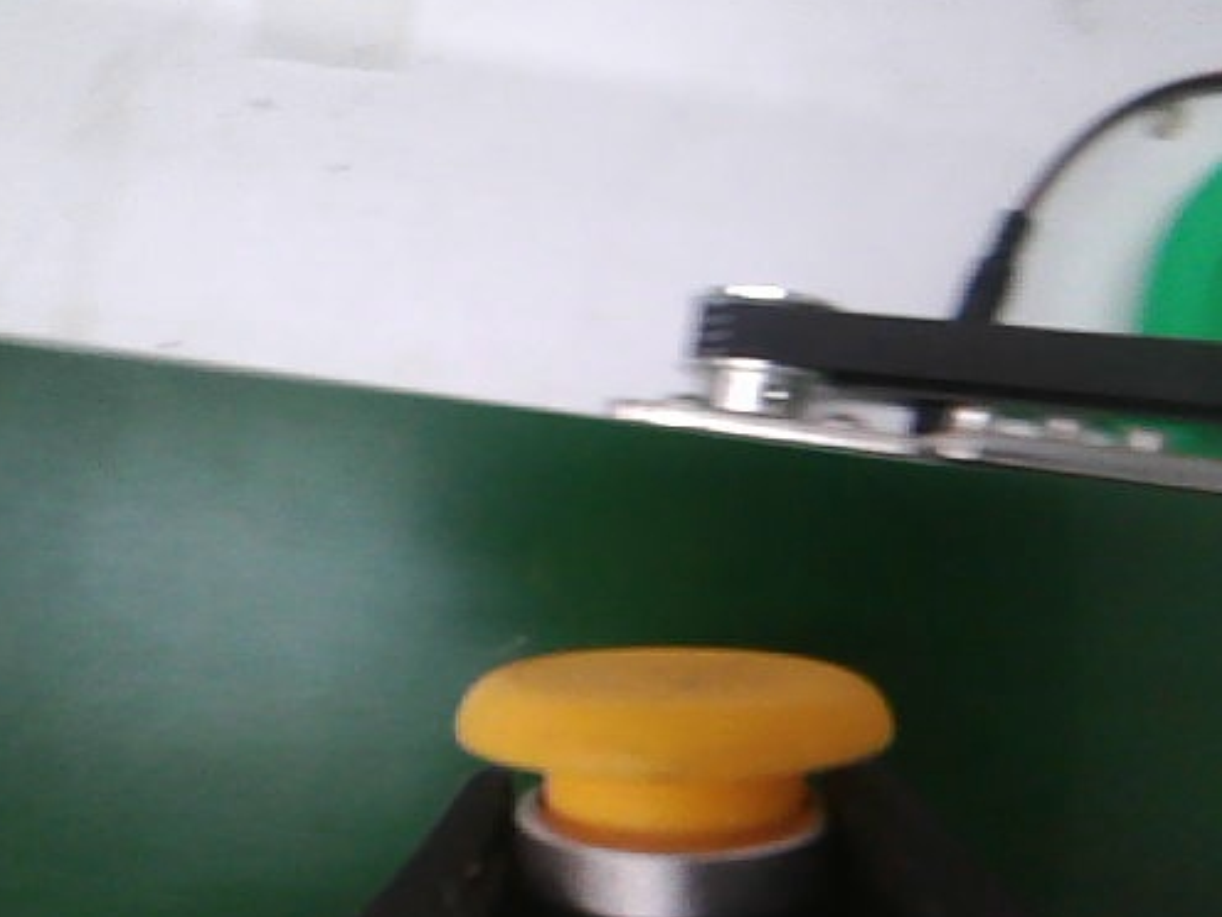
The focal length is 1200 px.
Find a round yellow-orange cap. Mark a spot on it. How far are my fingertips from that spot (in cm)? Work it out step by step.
Where the fingertips would meet: pixel (686, 858), depth: about 11.7 cm
Round yellow-orange cap: pixel (661, 748), depth: about 8.9 cm
Forward = object depth - fingertip depth = 8.9 - 11.7 = -2.8 cm
Right of the fingertips: about -0.2 cm
Down from the fingertips: about -1.6 cm
Straight-line distance = sqrt(forward^2 + right^2 + down^2) = sqrt((-2.8)^2 + (-0.2)^2 + (-1.6)^2) = 3.2 cm
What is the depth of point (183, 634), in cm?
16.4
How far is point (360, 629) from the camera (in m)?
0.166
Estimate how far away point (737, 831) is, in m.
0.092
